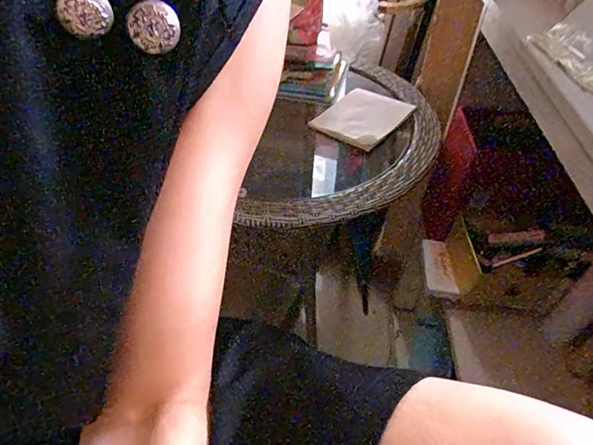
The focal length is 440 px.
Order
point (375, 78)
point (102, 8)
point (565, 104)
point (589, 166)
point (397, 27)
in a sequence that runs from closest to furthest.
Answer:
point (102, 8) < point (589, 166) < point (565, 104) < point (375, 78) < point (397, 27)

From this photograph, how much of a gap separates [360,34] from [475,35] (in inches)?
26.34

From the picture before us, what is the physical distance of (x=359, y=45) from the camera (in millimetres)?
1264

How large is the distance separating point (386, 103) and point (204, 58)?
670 millimetres

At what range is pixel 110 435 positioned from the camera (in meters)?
0.243

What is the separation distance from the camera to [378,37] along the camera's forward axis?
1.223 m

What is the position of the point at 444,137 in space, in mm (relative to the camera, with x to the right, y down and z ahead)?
(247, -142, 742)

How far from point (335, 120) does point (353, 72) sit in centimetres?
23.1

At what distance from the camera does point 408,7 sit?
3.661 ft

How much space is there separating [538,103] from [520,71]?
66 millimetres

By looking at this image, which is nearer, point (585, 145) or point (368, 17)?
point (585, 145)

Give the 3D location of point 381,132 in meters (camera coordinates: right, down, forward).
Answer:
(0.140, -0.148, 0.735)

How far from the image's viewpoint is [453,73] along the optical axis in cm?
71.4

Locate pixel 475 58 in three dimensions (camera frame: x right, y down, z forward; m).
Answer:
(0.261, -0.238, 0.647)

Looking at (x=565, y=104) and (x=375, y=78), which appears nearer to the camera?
(x=565, y=104)

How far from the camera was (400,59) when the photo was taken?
117.5 cm

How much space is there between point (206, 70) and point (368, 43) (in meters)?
1.159

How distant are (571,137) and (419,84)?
509 mm

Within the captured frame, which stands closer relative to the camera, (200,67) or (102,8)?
(102,8)

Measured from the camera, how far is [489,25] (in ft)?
1.918

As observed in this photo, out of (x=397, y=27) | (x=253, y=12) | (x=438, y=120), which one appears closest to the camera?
(x=253, y=12)

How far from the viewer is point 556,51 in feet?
1.467

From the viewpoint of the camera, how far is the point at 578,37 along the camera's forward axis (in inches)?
17.97
